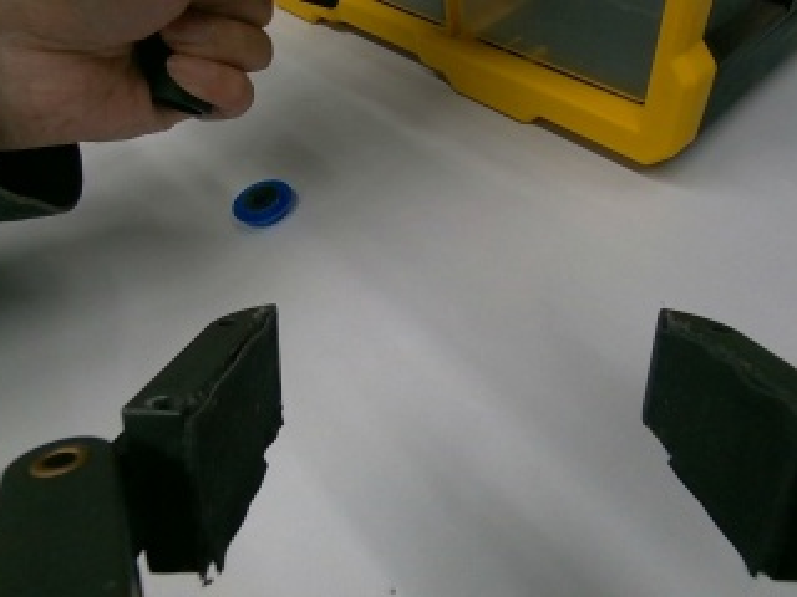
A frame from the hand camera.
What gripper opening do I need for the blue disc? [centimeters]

3.0 cm

